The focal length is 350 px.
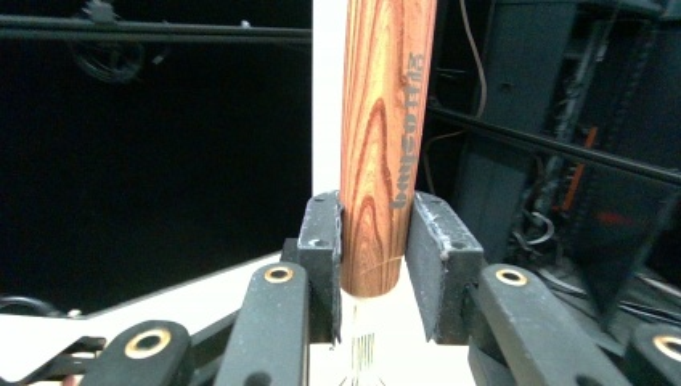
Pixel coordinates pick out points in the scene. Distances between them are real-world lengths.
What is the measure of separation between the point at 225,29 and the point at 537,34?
36.59 inches

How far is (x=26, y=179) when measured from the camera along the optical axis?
0.841 m

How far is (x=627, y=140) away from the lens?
4.406 feet

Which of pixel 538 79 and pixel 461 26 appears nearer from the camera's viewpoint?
pixel 538 79

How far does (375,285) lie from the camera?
114 mm

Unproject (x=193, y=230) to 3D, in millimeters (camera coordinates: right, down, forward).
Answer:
(-477, 119, 1139)

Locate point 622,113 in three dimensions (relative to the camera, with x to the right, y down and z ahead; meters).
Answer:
(1.120, -0.320, 1.367)

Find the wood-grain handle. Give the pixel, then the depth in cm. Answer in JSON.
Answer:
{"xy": [386, 145], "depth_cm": 9.1}

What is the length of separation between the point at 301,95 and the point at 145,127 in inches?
19.11

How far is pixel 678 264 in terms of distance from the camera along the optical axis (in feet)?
5.545

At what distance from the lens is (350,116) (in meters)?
0.091

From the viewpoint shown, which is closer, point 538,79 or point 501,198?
point 538,79

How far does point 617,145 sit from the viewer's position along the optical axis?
4.620 feet

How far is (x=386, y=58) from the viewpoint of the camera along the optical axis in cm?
8.3

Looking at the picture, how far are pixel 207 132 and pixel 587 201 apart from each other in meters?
1.618

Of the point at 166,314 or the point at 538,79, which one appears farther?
the point at 538,79

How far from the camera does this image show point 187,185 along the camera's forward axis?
42.23 inches

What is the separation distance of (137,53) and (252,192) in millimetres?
532
